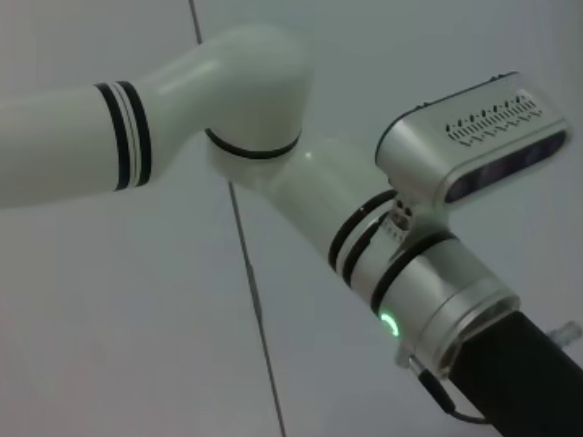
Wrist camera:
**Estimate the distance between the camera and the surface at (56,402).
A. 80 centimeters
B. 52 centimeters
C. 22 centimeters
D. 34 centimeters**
A

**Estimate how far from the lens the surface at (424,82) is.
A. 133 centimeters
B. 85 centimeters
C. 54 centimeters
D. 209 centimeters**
B

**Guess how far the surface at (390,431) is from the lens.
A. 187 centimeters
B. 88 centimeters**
B

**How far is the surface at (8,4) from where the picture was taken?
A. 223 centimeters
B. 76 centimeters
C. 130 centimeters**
B

